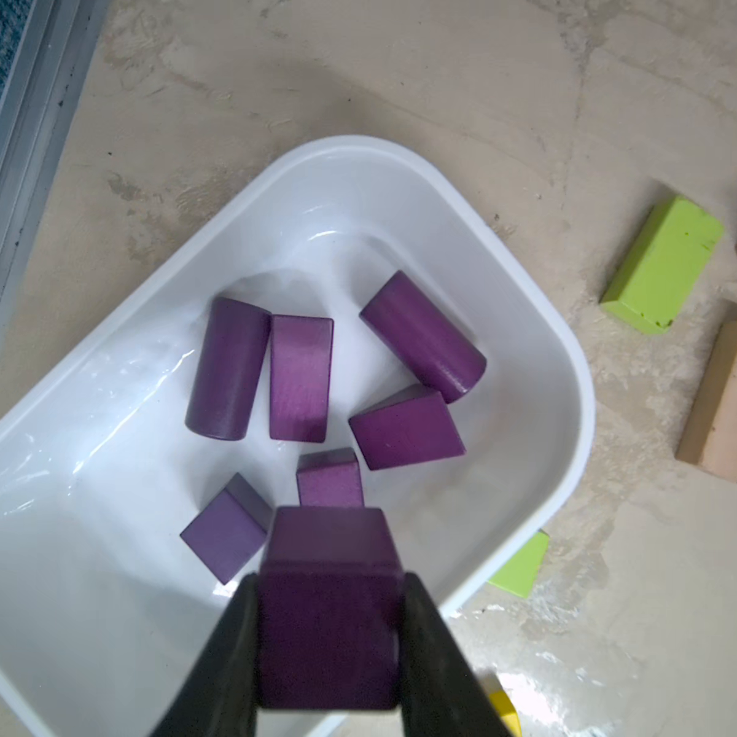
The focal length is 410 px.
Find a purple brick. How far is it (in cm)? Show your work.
Pixel: (443, 359)
Edge pixels: (378, 292), (471, 388)
Span in pixels = √((471 − 378)² + (388 − 292)²) = 134 px
Physical span ≈ 5.9 cm
Depth = focal length × physical span ÷ span in pixels = 410 × 5.9 ÷ 134 = 18.1 cm
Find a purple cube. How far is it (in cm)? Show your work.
Pixel: (333, 574)
Edge pixels: (259, 607), (402, 609)
Span in pixels = √((402 − 259)² + (609 − 607)²) = 143 px
Physical span ≈ 2.8 cm
Depth = focal length × physical span ÷ span in pixels = 410 × 2.8 ÷ 143 = 8.0 cm
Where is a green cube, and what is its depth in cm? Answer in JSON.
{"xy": [668, 257], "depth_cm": 20.6}
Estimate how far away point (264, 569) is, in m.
0.08
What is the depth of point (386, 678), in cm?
8.0
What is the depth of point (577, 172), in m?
0.22
